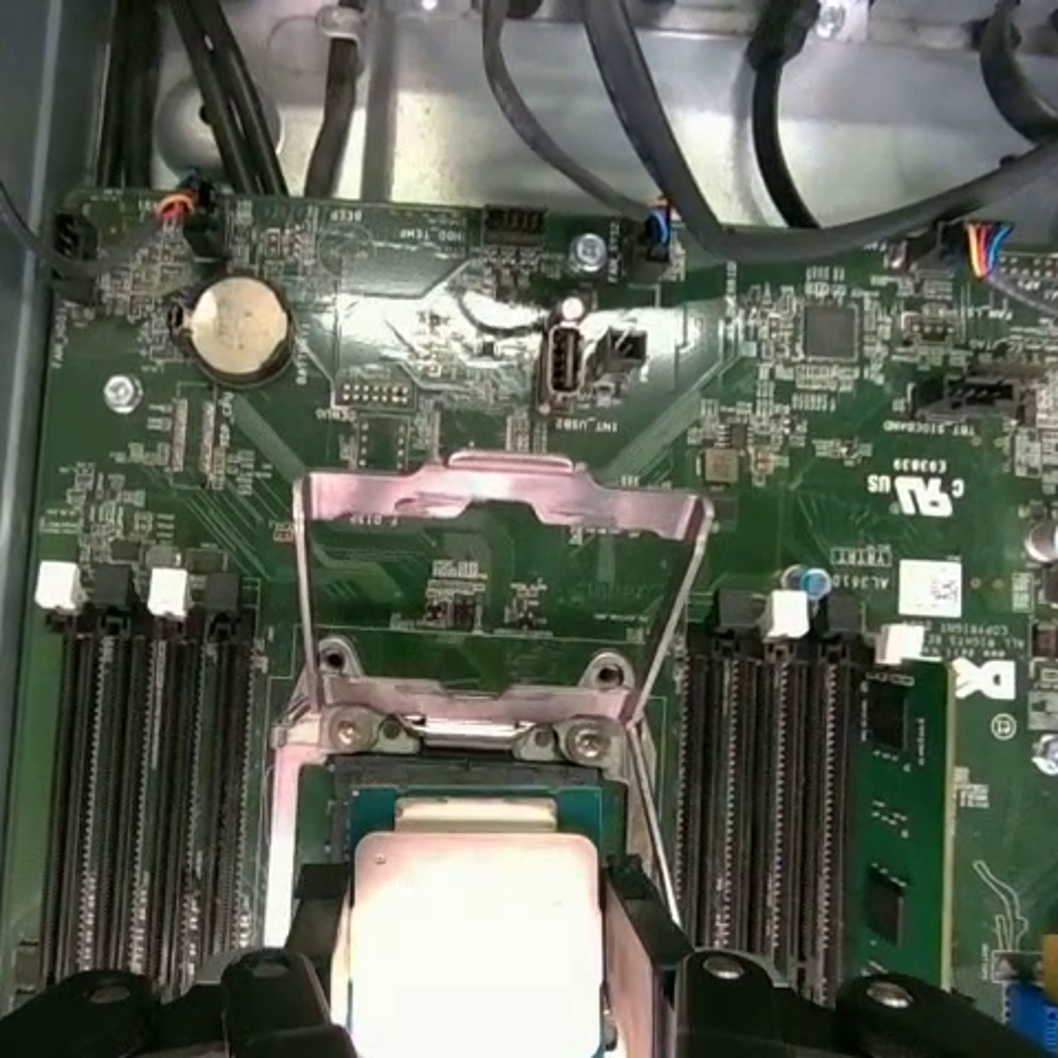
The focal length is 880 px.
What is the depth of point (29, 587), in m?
0.175
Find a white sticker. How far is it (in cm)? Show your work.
Location: (931, 585)
Endpoints: (901, 587), (962, 591)
Apparent size = sqrt((962 - 901)^2 + (591 - 587)^2) = 61 px
Actual size: about 1.3 cm
Distance = focal length * actual size / apparent size = 880 * 1.3 / 61 = 18.8 cm
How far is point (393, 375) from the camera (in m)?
0.181
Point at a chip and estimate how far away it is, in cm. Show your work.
Location: (829, 325)
Endpoints: (829, 305), (829, 360)
Apparent size = 360 - 305 = 55 px
Actual size: about 1.2 cm
Distance = focal length * actual size / apparent size = 880 * 1.2 / 55 = 19.2 cm
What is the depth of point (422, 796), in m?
0.154
